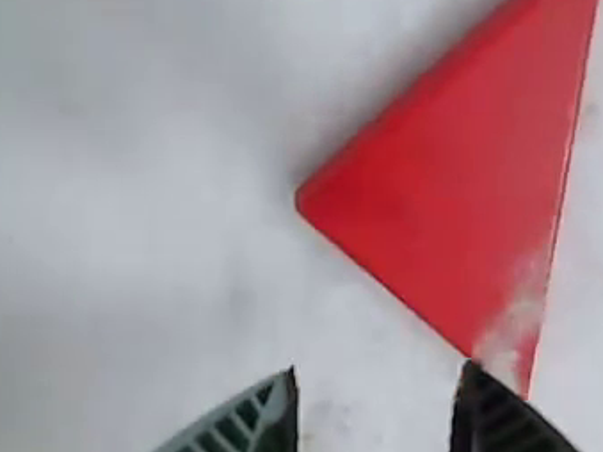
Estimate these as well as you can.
(1) Say the depth of the red triangle at (468, 169). (Unit: cm)
Solution: Looks like 14.6 cm.
(2) What depth would a depth sensor at the camera report for pixel (196, 447) (cm)?
Solution: It's about 10.5 cm away.
(3) Depth reading at pixel (347, 175) (cm)?
Solution: Close to 14.7 cm.
(4) Measure how far pixel (32, 388) and the red triangle at (468, 169) are from each other. (Unit: cm)
Solution: About 10.3 cm.
(5) Please report the distance between the lens and pixel (594, 351). (Unit: cm)
Solution: Its depth is about 16.9 cm.
